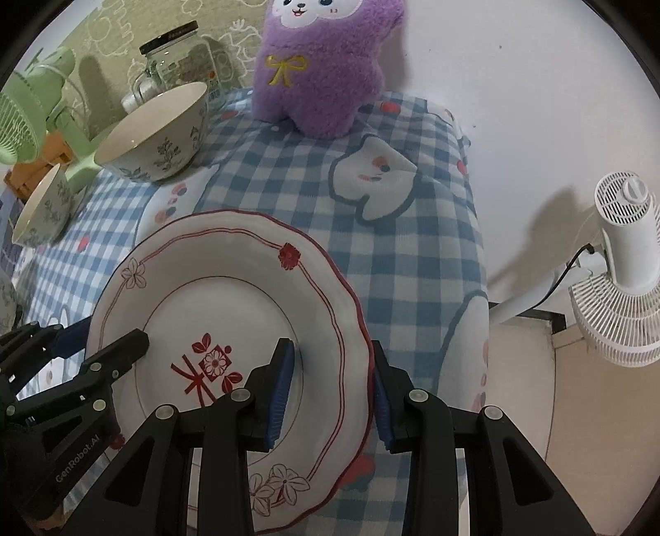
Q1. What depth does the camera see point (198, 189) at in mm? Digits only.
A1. 189

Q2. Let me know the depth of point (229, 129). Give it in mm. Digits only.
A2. 228

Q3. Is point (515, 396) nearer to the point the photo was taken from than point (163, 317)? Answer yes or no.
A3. No.

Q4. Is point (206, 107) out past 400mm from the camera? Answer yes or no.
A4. No.

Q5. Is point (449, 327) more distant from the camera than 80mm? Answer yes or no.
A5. Yes.

